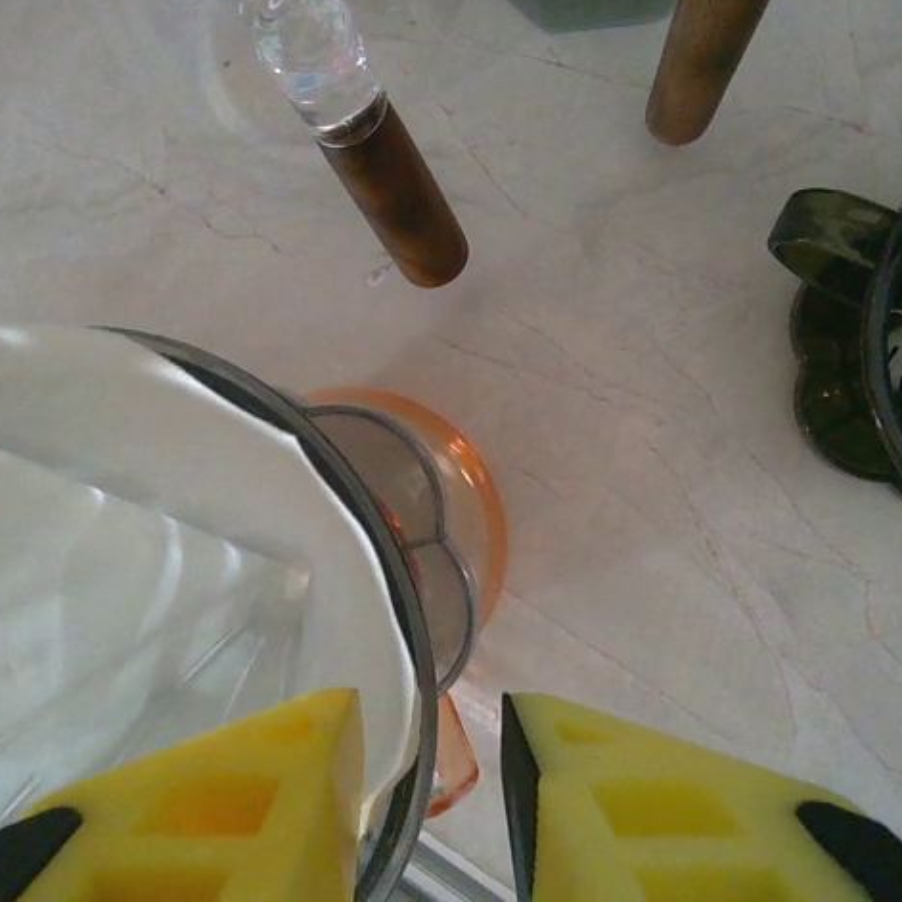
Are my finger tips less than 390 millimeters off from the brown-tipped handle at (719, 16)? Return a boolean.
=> true
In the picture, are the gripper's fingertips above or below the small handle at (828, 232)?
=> below
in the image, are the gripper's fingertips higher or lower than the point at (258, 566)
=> lower
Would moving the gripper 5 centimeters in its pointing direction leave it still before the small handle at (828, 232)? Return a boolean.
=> true
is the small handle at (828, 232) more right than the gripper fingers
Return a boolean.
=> true
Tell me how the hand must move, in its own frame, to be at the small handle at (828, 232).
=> 92 millimeters to the right, then 40 millimeters up, then 109 millimeters forward
